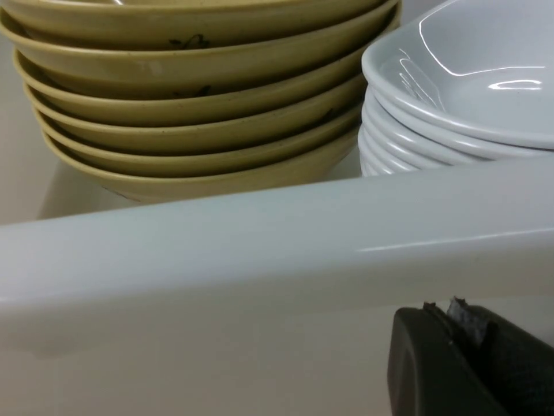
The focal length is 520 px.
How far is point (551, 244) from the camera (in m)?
0.112
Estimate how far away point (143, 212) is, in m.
0.128
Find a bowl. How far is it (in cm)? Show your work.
Position in the image: (98, 73)
Endpoints: (24, 55), (354, 47)
Size in the image = sqrt((354 - 24)^2 + (55 - 47)^2) = 330 px
Actual size: about 14.6 cm
Distance from the camera = focal length * actual size / size in the image = 520 * 14.6 / 330 = 23.0 cm
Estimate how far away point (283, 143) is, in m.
0.239
